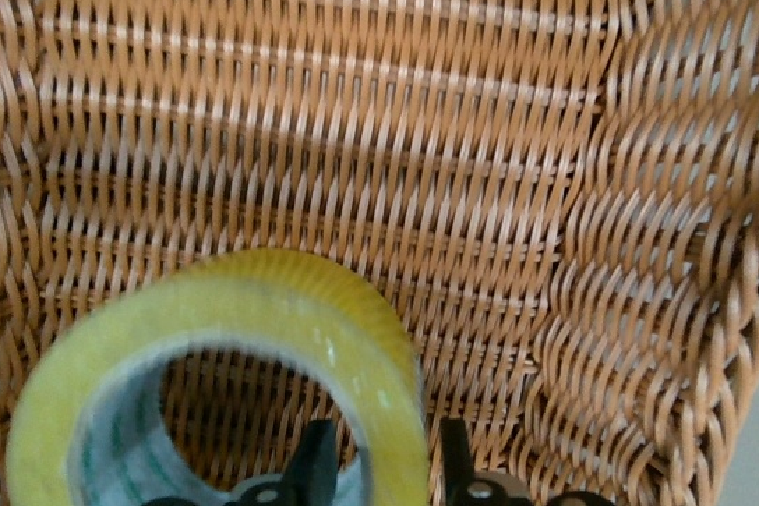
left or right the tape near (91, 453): left
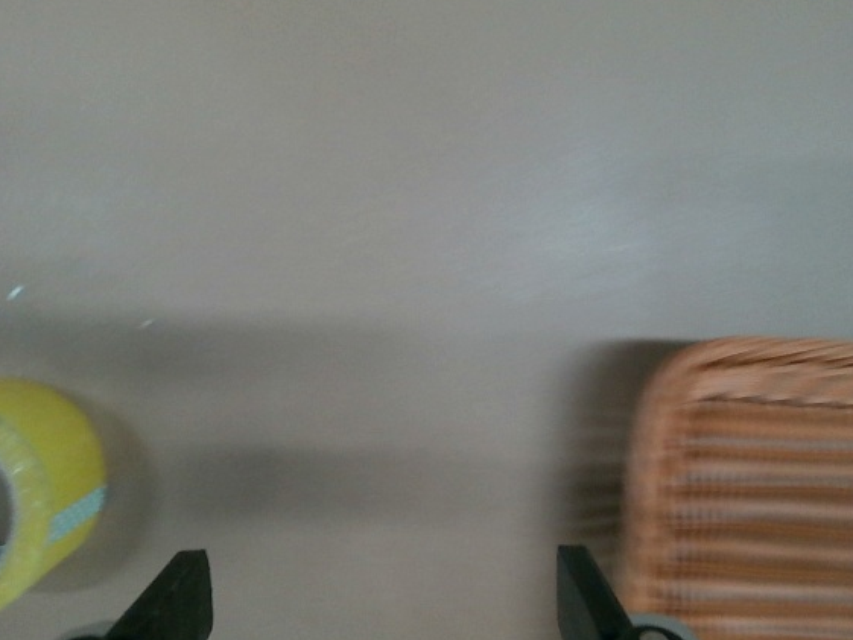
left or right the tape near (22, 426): left
